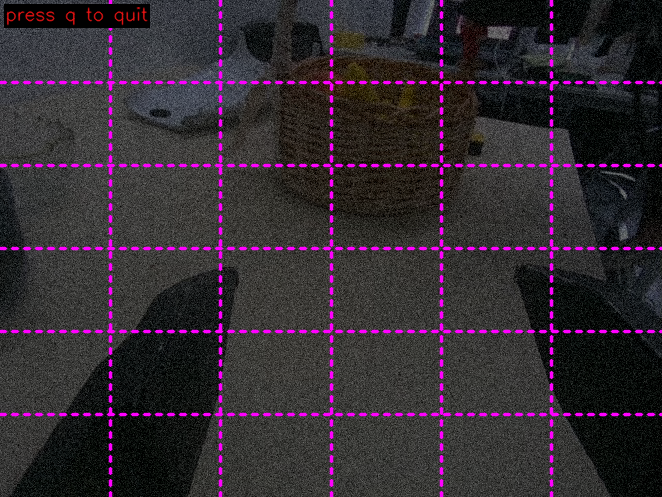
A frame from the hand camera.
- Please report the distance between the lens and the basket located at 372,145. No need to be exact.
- approx. 34 cm
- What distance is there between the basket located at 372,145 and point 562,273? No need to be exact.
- approx. 27 cm
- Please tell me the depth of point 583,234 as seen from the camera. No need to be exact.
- approx. 39 cm
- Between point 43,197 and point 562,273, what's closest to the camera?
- point 562,273
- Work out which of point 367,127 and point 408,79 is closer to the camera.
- point 367,127
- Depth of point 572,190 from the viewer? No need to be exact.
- approx. 48 cm
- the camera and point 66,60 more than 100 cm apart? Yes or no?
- no
